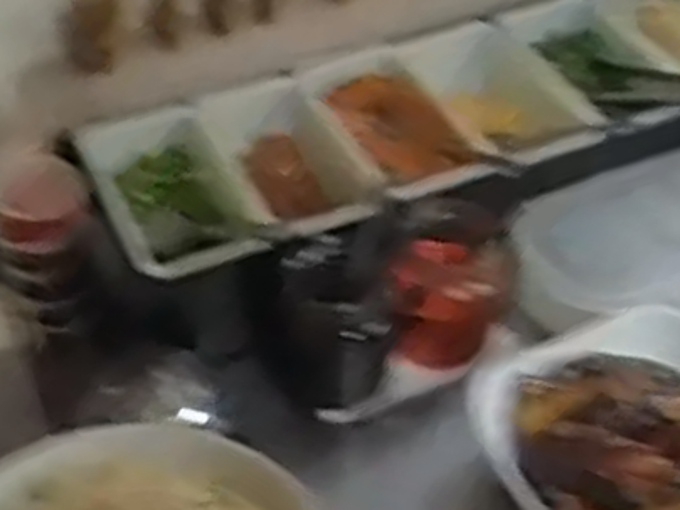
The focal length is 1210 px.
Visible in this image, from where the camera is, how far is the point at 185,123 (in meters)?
0.755

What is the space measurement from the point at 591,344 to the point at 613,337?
14 millimetres

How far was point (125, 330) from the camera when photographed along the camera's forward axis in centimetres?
68.9

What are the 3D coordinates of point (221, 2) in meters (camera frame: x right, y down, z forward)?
(-0.071, -0.151, 0.719)

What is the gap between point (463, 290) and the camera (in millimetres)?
683

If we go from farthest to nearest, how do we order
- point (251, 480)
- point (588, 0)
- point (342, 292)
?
1. point (588, 0)
2. point (342, 292)
3. point (251, 480)

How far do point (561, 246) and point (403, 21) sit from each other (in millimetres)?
196

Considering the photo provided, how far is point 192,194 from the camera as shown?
2.469 feet

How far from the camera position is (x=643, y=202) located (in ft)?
2.417

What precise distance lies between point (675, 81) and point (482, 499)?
0.314m

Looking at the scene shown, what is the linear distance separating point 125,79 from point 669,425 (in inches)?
15.19

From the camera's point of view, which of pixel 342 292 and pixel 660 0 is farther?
pixel 660 0

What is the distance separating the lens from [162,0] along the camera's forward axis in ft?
2.221

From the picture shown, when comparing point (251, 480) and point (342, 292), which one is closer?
point (251, 480)

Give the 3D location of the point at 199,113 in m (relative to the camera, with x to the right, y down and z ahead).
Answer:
(-0.090, -0.091, 0.773)

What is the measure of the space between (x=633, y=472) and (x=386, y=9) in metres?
0.331

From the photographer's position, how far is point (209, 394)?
672 millimetres

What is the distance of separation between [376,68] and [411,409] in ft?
0.743

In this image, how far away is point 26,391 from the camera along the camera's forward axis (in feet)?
2.272

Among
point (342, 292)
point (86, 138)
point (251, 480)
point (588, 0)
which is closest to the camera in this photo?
point (251, 480)

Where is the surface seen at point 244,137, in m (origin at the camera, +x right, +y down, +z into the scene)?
(-0.063, -0.078, 0.797)

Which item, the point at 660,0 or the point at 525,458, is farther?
the point at 660,0

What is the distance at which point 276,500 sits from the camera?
600 millimetres
